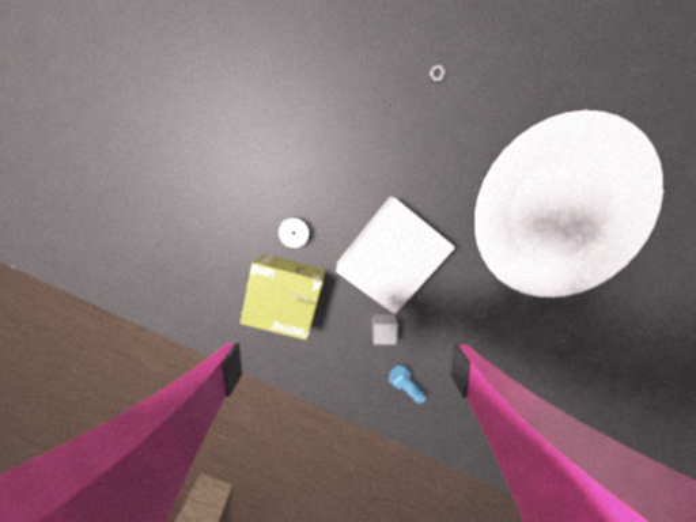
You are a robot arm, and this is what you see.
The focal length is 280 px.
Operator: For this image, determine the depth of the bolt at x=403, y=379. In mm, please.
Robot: 359 mm
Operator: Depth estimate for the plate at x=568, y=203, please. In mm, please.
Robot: 320 mm
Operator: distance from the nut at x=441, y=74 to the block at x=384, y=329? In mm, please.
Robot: 279 mm
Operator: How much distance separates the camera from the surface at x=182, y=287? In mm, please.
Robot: 353 mm
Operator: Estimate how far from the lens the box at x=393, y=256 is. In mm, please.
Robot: 304 mm
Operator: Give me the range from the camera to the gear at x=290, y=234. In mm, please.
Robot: 317 mm
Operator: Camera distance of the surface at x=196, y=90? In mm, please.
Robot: 295 mm
